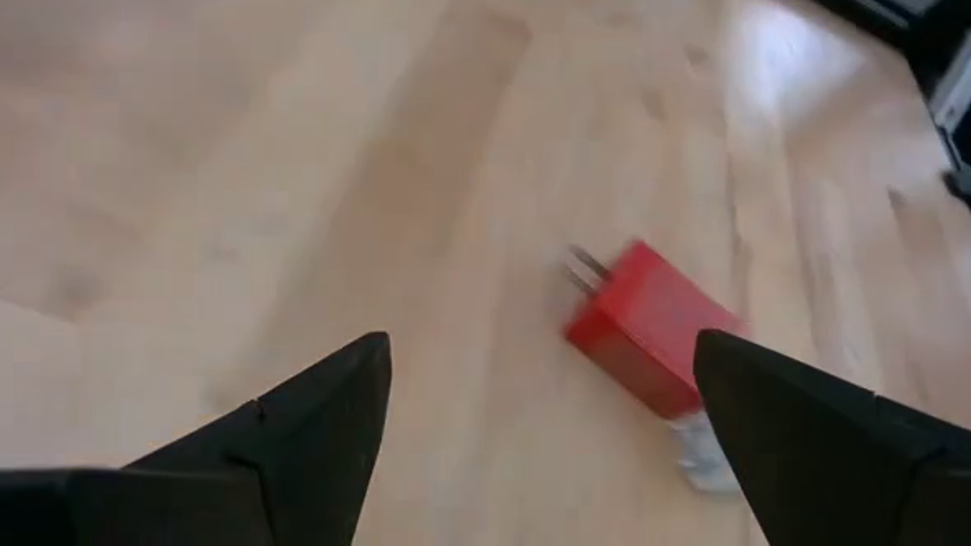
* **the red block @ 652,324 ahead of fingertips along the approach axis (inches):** 3.2
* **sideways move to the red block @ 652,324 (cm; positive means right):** 5.0
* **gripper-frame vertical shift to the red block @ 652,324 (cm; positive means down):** 3.7
